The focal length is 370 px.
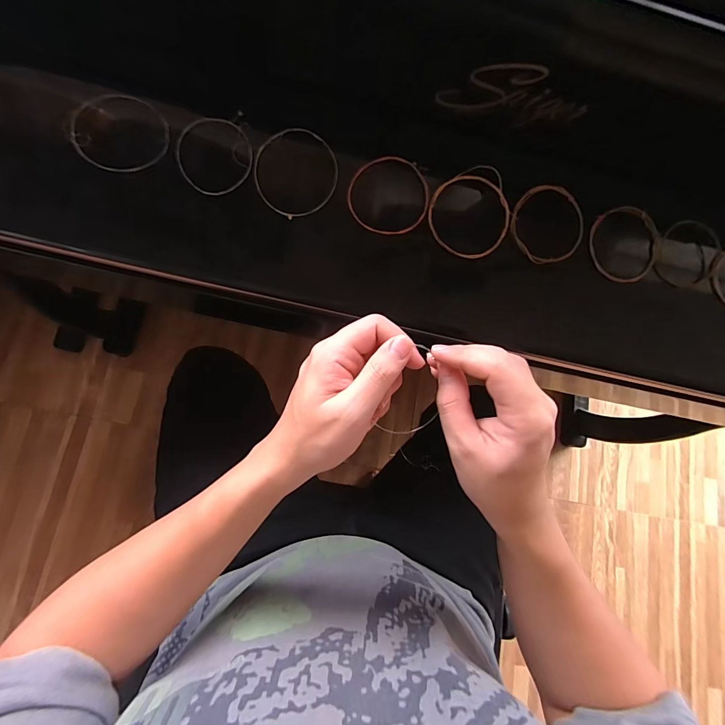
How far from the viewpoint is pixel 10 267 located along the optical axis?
0.79m

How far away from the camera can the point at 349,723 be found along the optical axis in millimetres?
209

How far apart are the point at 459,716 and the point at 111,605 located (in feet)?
0.74

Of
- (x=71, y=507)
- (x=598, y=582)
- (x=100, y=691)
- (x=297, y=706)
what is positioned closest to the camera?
(x=297, y=706)

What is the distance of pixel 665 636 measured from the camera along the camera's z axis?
3.548ft

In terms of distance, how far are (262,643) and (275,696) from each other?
0.05 meters

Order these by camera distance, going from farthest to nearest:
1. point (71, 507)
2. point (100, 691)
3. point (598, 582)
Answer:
point (598, 582)
point (71, 507)
point (100, 691)

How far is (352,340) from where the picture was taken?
0.23m

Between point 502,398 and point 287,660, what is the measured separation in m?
0.22

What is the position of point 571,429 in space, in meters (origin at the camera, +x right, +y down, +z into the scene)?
(0.635, 0.203, 1.118)

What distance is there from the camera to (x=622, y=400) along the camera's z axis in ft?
3.86

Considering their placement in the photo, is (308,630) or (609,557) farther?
(609,557)

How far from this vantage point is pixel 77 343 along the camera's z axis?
41.08 inches

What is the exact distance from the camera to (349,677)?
24.0 cm

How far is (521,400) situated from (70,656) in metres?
0.32

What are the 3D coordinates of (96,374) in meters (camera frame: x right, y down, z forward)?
(-0.750, 0.034, 1.036)

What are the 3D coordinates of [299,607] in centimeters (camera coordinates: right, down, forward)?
(-5.2, 20.3, 30.5)

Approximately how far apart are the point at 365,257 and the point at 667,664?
4.807 feet

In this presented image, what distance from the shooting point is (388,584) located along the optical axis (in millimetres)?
352

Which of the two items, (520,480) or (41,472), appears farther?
(41,472)

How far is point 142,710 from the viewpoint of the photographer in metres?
0.22

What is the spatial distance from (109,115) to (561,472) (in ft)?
4.19

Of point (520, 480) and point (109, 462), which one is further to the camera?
point (109, 462)
